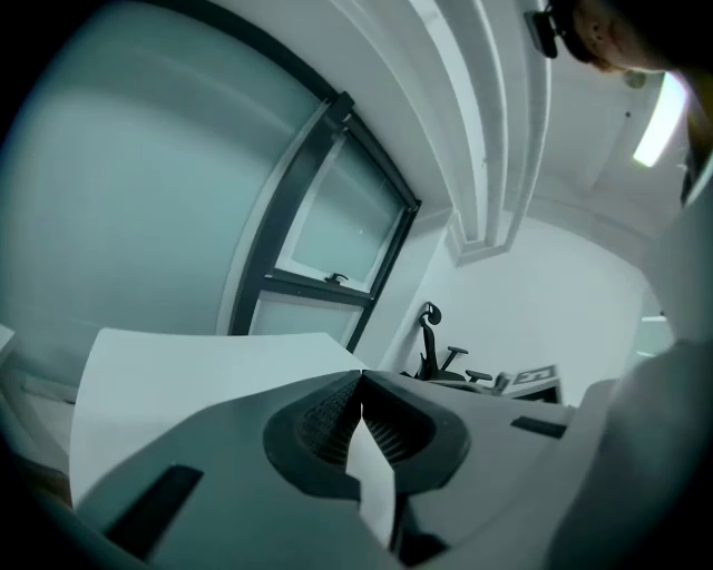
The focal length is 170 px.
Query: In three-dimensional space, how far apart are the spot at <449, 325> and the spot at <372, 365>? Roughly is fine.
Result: It's about 1.0m.
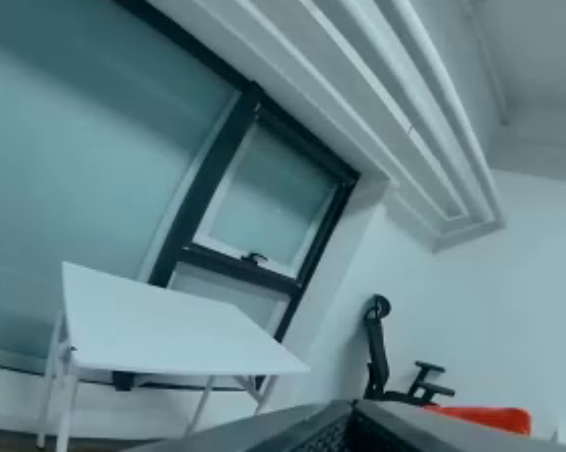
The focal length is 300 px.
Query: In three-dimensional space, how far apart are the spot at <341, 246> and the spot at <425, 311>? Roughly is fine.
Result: It's about 0.9m.
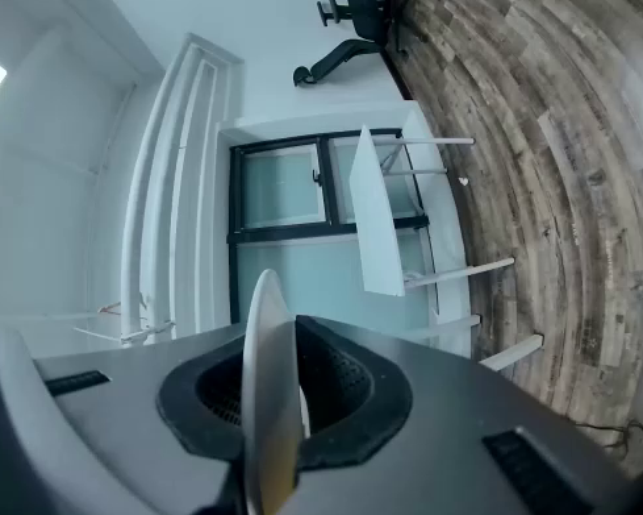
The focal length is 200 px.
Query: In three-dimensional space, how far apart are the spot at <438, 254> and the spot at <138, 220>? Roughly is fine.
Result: It's about 2.0m.
